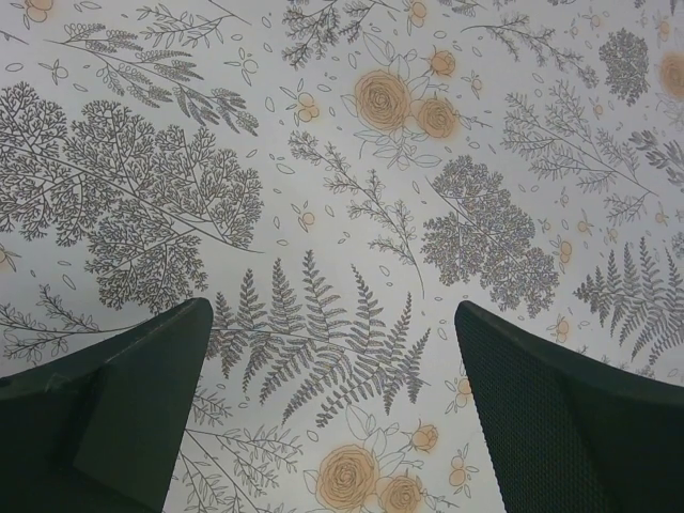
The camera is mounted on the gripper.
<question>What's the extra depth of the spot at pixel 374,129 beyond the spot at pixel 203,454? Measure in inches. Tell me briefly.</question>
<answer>Approximately 1.5 inches.</answer>
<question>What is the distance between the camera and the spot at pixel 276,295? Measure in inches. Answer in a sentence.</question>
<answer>That's 9.6 inches.</answer>
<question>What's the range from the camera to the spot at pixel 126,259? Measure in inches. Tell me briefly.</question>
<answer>Approximately 8.6 inches.</answer>
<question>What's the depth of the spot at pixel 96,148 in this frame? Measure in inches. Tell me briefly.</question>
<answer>Approximately 8.5 inches.</answer>
